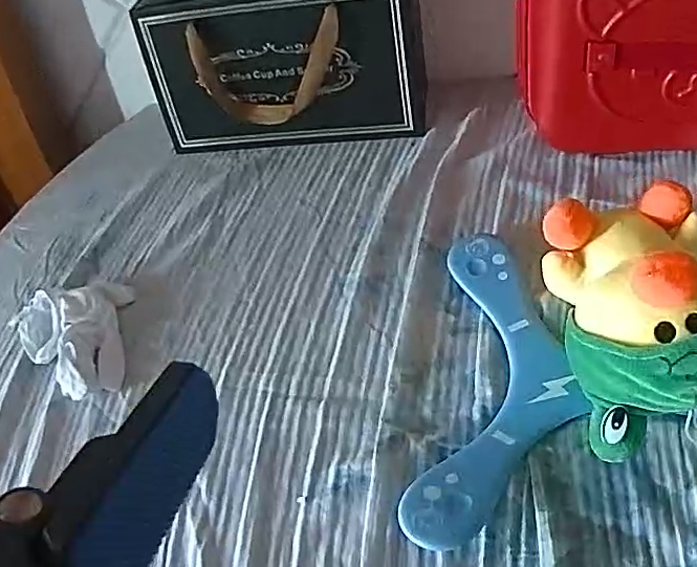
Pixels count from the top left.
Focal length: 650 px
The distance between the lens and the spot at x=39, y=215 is 65 centimetres.
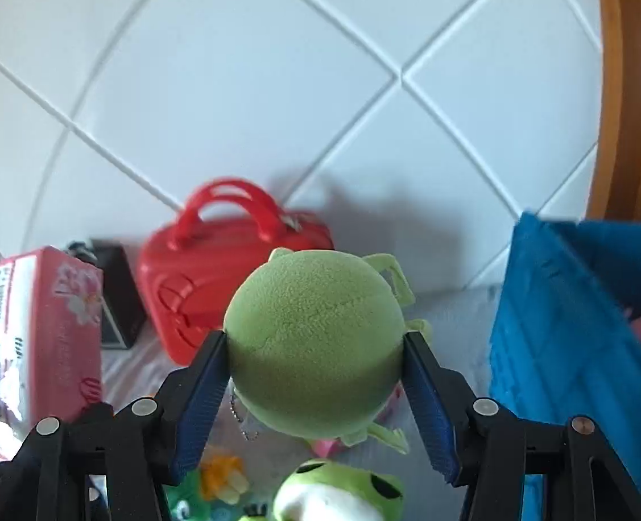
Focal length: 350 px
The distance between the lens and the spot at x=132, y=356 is 57 centimetres.
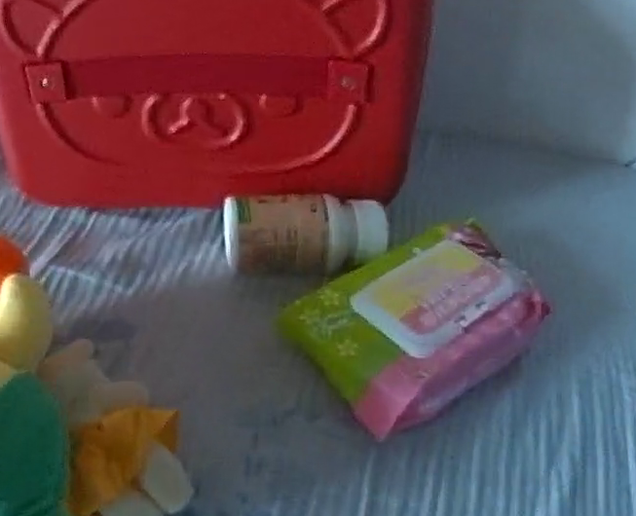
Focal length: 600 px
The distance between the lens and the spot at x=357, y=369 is 31 centimetres.
